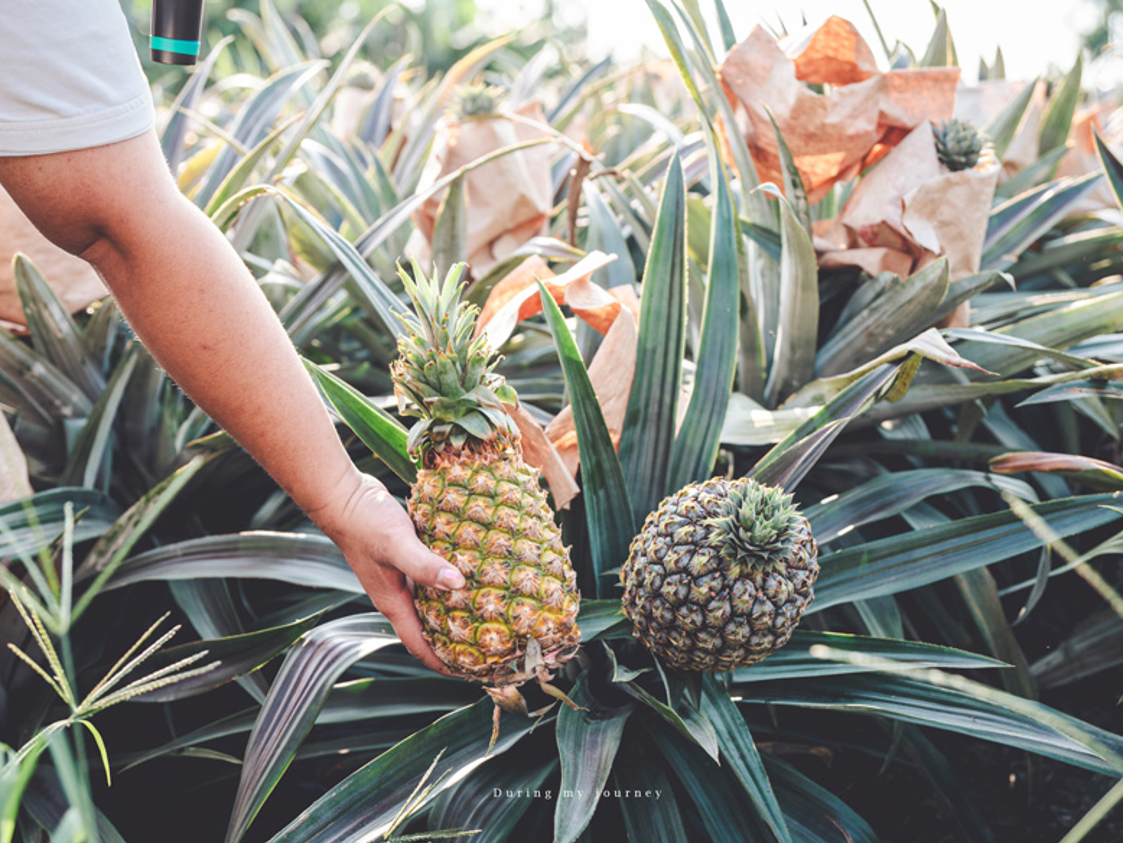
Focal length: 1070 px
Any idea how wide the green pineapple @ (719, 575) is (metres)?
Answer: 0.118 m
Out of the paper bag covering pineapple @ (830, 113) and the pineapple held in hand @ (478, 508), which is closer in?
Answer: the pineapple held in hand
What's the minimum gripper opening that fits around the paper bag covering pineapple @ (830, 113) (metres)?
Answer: 0.197 m
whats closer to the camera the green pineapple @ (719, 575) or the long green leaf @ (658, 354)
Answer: the green pineapple
